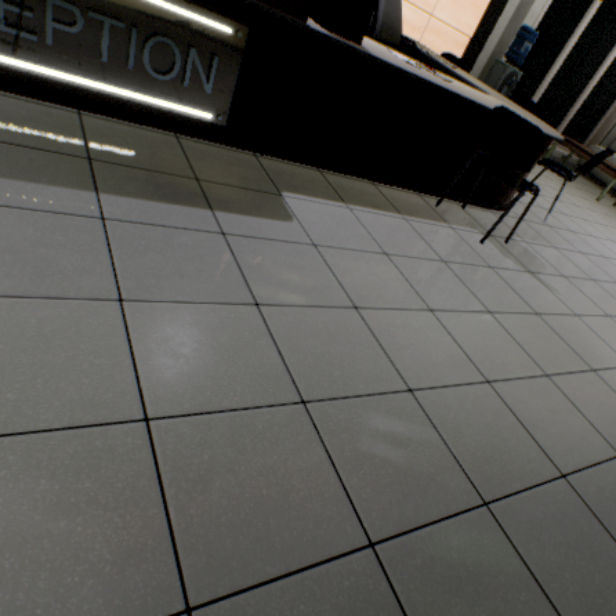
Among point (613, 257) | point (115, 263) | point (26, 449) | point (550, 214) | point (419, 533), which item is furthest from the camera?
point (550, 214)

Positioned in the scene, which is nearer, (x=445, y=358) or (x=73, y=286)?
(x=73, y=286)

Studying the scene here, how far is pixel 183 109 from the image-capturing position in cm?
270

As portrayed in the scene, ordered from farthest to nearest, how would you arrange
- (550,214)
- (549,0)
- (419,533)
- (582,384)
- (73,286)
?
(549,0) → (550,214) → (582,384) → (73,286) → (419,533)

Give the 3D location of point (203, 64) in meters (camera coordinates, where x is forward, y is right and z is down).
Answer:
(2.61, -0.56, -1.31)

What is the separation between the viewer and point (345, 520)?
118cm

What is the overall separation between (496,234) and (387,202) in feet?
3.82

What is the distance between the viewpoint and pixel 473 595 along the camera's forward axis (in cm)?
113

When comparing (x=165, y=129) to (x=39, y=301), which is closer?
(x=39, y=301)

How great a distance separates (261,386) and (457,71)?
529 cm

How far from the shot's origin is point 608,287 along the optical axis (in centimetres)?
395

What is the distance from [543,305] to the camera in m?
2.99

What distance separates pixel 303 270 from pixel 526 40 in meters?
6.90

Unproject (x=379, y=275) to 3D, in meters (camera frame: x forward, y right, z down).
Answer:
(2.40, 0.39, -0.16)

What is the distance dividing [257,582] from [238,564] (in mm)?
61

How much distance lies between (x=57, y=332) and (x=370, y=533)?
1.08m

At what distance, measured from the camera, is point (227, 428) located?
1.28m

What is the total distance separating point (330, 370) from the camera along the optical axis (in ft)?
5.42

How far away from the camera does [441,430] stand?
5.30ft

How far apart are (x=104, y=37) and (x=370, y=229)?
1.67 m

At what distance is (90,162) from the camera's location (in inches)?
85.7

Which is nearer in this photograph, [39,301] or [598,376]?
[39,301]

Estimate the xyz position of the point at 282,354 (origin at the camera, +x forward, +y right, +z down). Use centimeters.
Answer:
(163, -9, 18)
